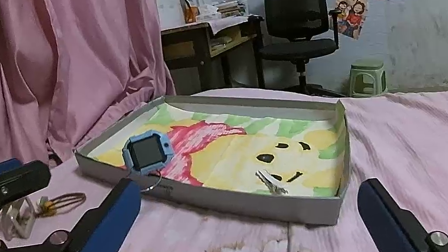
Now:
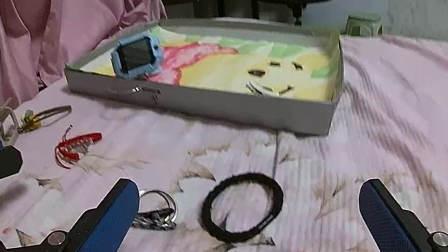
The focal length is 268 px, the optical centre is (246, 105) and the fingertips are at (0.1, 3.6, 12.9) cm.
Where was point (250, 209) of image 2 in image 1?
out of view
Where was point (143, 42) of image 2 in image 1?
[152, 139]
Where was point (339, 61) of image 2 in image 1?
[346, 140]
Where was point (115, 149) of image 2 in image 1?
[135, 248]
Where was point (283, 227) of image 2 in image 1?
out of view
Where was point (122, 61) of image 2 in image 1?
[133, 158]
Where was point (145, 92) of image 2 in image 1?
[159, 188]
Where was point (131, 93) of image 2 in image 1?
[145, 190]
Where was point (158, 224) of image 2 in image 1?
out of view
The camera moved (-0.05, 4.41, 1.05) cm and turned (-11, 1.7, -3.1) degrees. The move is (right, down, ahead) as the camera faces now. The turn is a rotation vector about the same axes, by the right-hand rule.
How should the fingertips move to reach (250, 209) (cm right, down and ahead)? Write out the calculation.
Same point in image 1: out of view, so can't triangulate
Estimated depth ≈ 16.2 cm
Right of the camera ≈ 0.2 cm
Down from the camera ≈ 6.7 cm
From the fingertips = (right, down, depth) − fingertips = (0.2, 6.7, 16.2) − (0.1, 3.6, 12.9) = (0.1, 3.1, 3.3) cm
Would closing now pinch that exact spot? no
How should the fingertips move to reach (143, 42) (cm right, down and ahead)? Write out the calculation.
Same point in image 1: (152, 139)
Lens distortion: too large to triangulate
Estimated depth ≈ 25.3 cm
Right of the camera ≈ -10.6 cm
Down from the camera ≈ -6.4 cm
From the fingertips = (right, down, depth) − fingertips = (-10.6, -6.4, 25.3) − (0.1, 3.6, 12.9) = (-10.7, -10.0, 12.4) cm
Would closing now pinch that exact spot? no
